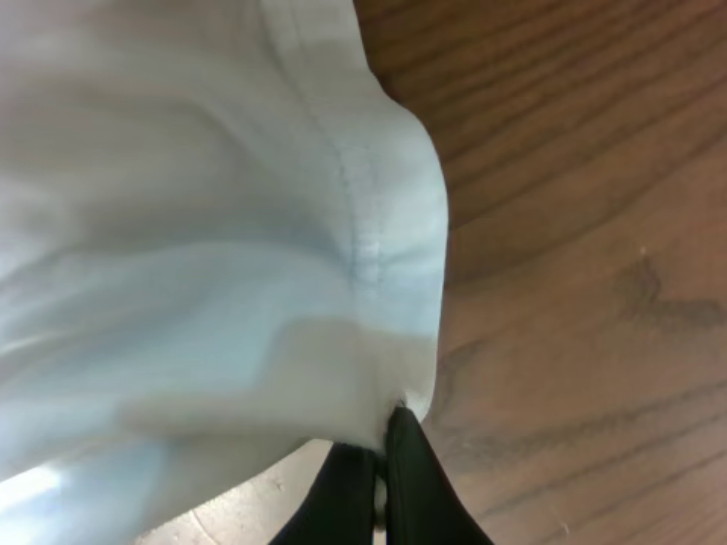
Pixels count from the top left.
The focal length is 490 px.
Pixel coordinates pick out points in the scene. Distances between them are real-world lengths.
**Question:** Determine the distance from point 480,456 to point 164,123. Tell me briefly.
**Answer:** roughly 4.6 inches

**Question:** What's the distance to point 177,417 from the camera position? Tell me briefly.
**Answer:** It's about 4.4 inches away.

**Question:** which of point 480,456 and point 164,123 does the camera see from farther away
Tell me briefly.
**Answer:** Point 480,456 is further away.

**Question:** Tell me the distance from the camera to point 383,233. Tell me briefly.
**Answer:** Roughly 4.6 inches from the viewpoint.

